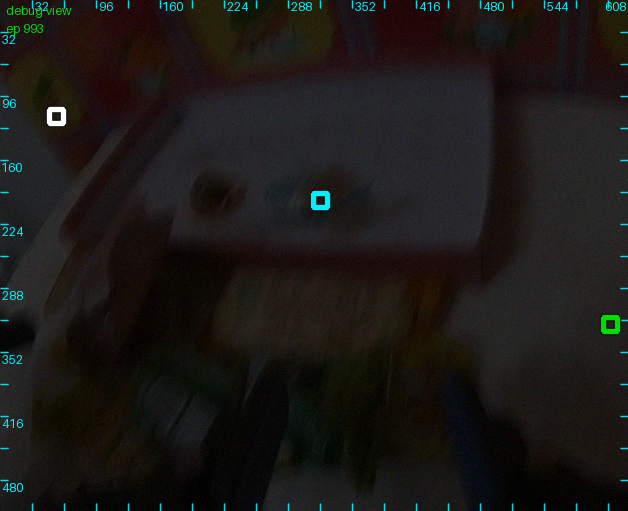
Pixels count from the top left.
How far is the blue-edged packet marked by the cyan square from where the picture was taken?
Around 20 cm.
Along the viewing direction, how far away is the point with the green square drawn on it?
Around 15 cm.
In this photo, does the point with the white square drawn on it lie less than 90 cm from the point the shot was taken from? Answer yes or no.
Yes.
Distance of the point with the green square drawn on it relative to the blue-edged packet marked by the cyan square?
Around 15 cm.
